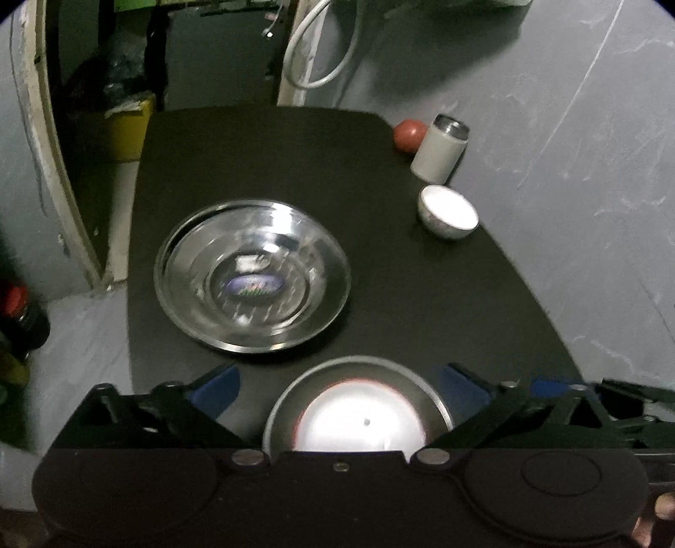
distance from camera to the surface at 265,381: 233 mm.
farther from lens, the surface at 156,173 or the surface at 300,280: The surface at 156,173.
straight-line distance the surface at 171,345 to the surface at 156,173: 249 mm.
